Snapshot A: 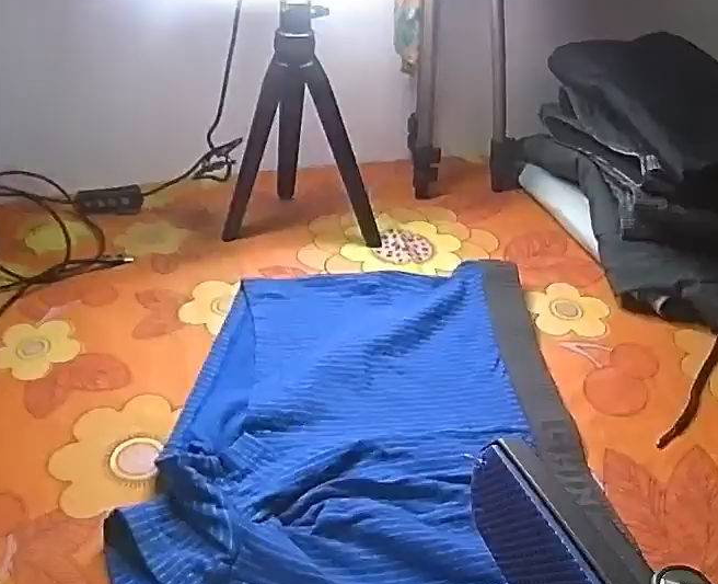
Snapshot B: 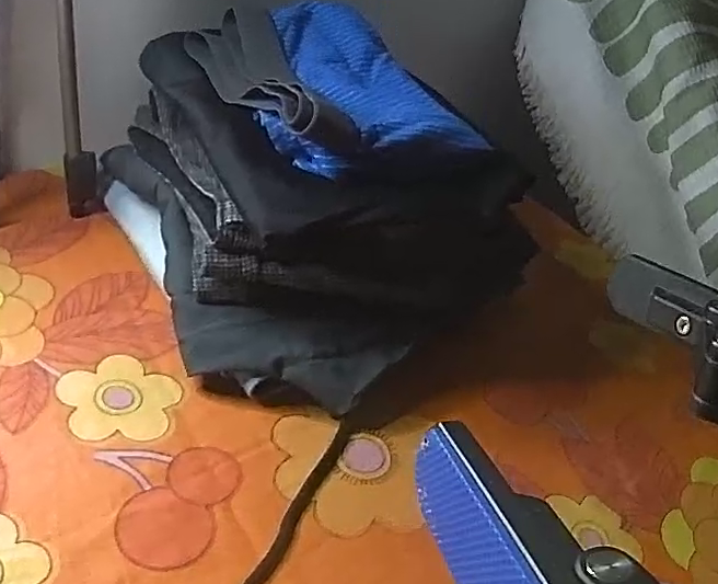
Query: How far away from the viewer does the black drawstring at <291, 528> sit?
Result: about 30.9 cm
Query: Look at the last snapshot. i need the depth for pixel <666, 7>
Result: about 58.5 cm
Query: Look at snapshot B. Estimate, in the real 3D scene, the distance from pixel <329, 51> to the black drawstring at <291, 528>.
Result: about 30.9 cm
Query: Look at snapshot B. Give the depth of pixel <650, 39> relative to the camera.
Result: about 60.8 cm
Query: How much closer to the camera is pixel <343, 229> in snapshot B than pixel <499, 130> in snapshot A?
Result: 28.4 cm
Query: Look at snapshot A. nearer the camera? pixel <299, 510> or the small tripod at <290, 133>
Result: pixel <299, 510>
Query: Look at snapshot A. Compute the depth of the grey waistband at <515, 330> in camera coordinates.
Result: about 45.2 cm
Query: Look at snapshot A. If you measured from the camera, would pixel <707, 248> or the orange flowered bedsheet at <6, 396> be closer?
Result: the orange flowered bedsheet at <6, 396>
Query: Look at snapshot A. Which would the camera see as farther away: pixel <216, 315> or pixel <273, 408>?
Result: pixel <216, 315>
